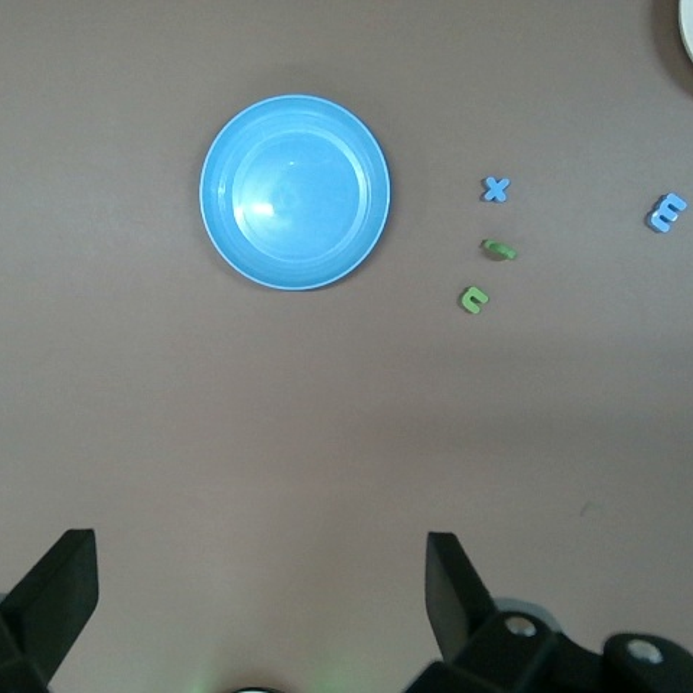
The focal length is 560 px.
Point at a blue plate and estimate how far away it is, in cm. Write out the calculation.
Position in the image: (293, 194)
Edges: (295, 96), (295, 289)
Span in pixels = 289 - 96 = 193 px
Real span ≈ 19.8 cm
Depth = focal length · real span / span in pixels = 560 · 19.8 / 193 = 57.5 cm
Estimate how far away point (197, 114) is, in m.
0.599
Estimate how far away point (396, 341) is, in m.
0.627
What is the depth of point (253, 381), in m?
0.640
